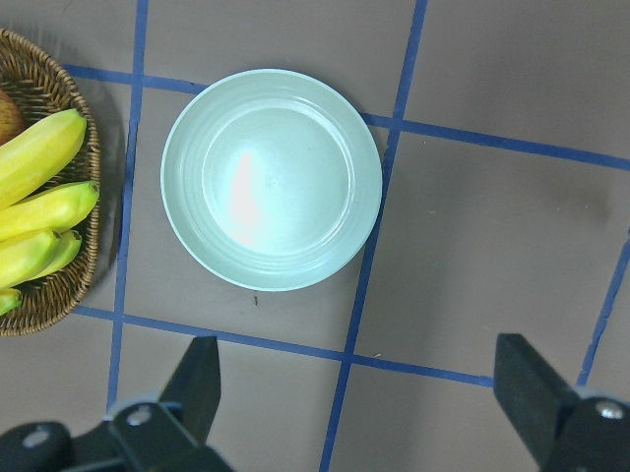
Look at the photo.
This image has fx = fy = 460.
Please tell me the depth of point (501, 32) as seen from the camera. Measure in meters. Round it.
Point (501, 32) sits about 0.40 m away.
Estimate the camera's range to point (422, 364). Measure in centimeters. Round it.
Its depth is about 47 cm.
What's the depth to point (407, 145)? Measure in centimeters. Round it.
42 cm or so.
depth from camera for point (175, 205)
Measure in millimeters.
I'd estimate 418 mm.
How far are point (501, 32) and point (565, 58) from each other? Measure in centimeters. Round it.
I'd say 6 cm.
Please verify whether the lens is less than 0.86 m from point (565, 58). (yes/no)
Yes.
